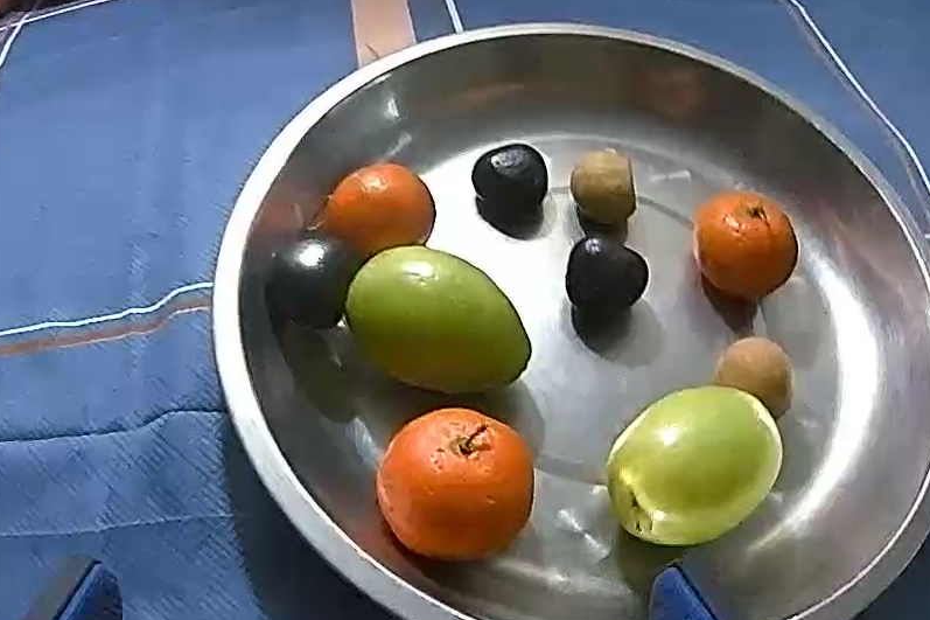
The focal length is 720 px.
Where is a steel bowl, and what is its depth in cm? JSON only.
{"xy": [866, 324], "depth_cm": 20.2}
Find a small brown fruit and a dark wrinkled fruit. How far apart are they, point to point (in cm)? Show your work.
Small brown fruit: at (756, 366), depth ≈ 18.5 cm
Dark wrinkled fruit: at (309, 277), depth ≈ 20.2 cm
Gap in the image plane ≈ 13.0 cm
Depth gap = 20.2 - 18.5 = 1.7 cm
Straight-line distance = √(gap in the image plane² + depth gap²) = √(13.0² + 1.7²) = 13.1 cm
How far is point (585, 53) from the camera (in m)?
0.249
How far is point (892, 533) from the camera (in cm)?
14.9
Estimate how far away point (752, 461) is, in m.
0.161
